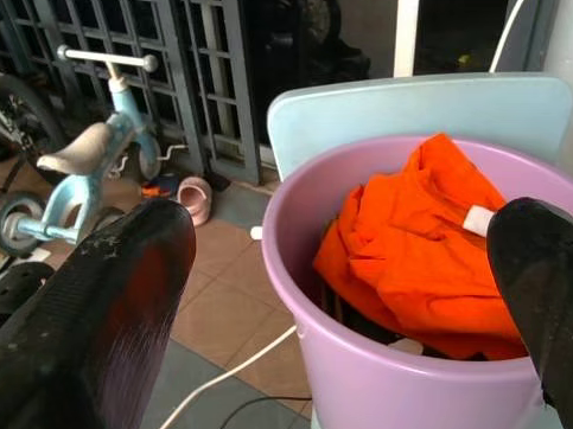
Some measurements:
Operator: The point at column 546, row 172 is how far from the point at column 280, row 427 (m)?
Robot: 0.705 meters
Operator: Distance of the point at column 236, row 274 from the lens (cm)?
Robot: 126.2 centimeters
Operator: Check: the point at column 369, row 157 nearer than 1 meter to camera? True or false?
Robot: true
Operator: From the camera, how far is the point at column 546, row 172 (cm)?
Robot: 50.5 centimeters
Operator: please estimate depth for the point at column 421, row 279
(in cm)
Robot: 43.2 centimeters
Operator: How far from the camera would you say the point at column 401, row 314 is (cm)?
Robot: 43.2 centimeters
